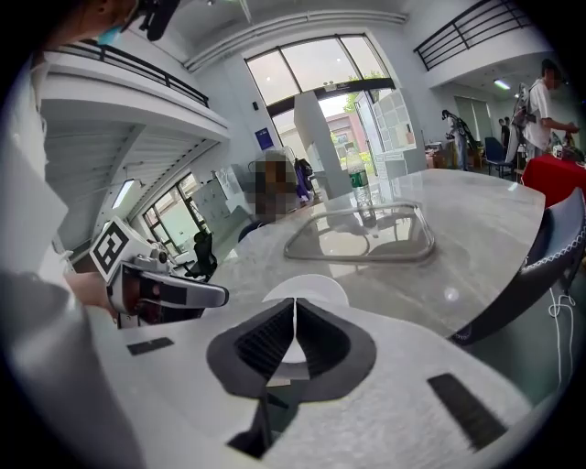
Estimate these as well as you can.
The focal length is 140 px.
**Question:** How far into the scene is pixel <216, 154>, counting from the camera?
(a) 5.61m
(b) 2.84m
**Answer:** (b) 2.84m

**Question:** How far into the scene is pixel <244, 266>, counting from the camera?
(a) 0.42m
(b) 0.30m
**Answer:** (a) 0.42m

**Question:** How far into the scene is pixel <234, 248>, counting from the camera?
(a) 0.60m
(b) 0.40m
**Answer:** (a) 0.60m

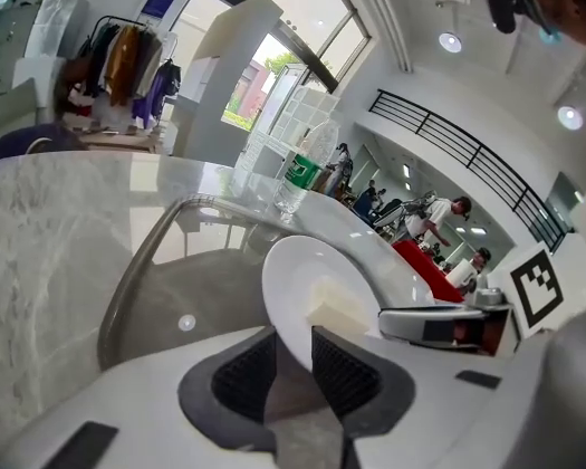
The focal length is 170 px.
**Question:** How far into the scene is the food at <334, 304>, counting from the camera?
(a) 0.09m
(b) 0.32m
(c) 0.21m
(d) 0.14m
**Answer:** (d) 0.14m

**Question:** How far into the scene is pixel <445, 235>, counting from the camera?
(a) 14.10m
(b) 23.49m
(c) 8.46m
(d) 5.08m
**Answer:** (d) 5.08m

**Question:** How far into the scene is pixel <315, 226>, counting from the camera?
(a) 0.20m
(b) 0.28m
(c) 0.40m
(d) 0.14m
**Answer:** (c) 0.40m

